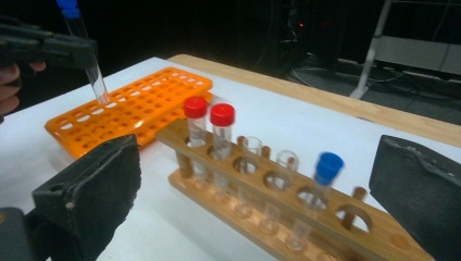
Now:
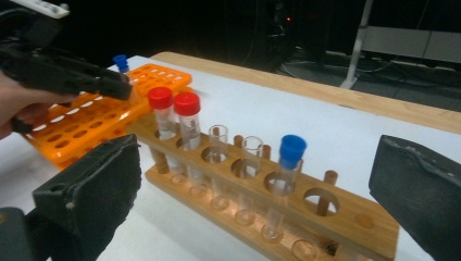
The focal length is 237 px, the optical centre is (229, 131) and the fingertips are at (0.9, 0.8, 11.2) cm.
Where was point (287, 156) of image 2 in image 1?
[323, 173]
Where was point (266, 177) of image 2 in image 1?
[298, 191]
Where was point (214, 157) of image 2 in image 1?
[243, 166]
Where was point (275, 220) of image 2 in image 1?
[300, 232]
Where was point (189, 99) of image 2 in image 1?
[225, 110]
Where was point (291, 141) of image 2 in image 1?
[329, 159]
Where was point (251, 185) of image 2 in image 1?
[283, 197]
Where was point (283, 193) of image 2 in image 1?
[312, 206]
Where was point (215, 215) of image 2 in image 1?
[239, 223]
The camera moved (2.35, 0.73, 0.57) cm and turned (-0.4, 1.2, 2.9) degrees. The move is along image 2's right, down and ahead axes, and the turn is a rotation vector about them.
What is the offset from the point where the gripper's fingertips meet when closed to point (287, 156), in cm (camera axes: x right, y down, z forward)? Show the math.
Same point in image 1: (323, 173)
Lens distortion: small
With the camera's turn undone = (323, 173) rotated by (0.4, -1.2, -2.9) degrees = (319, 166)
Disparity in x = 319 - 287 = 32 px
Pixels from centre = 319 - 229 = 90 px
Depth = (focal length * move right - pixels from centre * move ahead) / disparity = (237 * 2.35 - 90 * 0.57) / 32 = (556.95 - 51.3) / 32 = 505.65 / 32 = 15.8 cm
Right of the camera = (x - centre x) * depth / focal length = (287 - 229) * 15.8 / 237 = 3.9 cm
Down from the camera = (y - centre y) * depth / focal length = (156 - 131) * 15.8 / 237 = 1.7 cm
Offset = (right, down, depth) - fingertips = (3.9, 1.7, 15.8) - (0.9, 0.8, 11.2) = (3.0, 0.9, 4.6) cm
Between the fingers? no
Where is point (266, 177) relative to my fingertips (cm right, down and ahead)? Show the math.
Same point in image 1: (298, 191)
Lens distortion: small
With the camera's turn undone = (298, 191) rotated by (0.4, -1.2, -2.9) degrees = (295, 185)
Disparity in x = 295 - 266 = 29 px
Pixels from centre = 295 - 229 = 66 px
Depth = (focal length * move right - pixels from centre * move ahead) / disparity = (237 * 2.35 - 66 * 0.57) / 29 = (556.95 - 37.62) / 29 = 519.33 / 29 = 17.9 cm
Right of the camera = (x - centre x) * depth / focal length = (266 - 229) * 17.9 / 237 = 2.8 cm
Down from the camera = (y - centre y) * depth / focal length = (177 - 131) * 17.9 / 237 = 3.5 cm
Offset = (right, down, depth) - fingertips = (2.8, 3.5, 17.9) - (0.9, 0.8, 11.2) = (1.9, 2.7, 6.7) cm
Between the fingers? no
